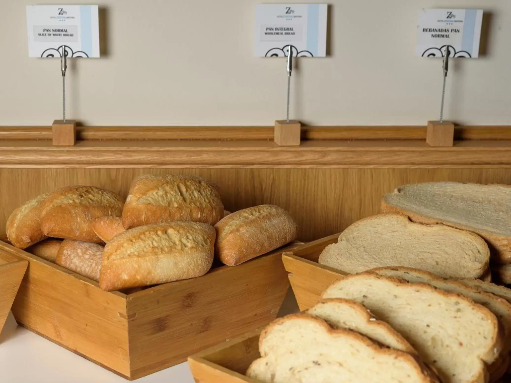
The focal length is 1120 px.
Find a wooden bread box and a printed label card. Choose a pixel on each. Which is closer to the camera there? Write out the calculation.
Wooden bread box: pixel (146, 311), depth ≈ 108.8 cm
Printed label card: pixel (63, 30), depth ≈ 136.4 cm
Depths: 108.8 < 136.4
Closer: wooden bread box
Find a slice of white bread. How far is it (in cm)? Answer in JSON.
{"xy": [350, 376], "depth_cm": 89.1}
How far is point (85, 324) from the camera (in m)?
1.136
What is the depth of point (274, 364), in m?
0.928
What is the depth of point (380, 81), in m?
1.390
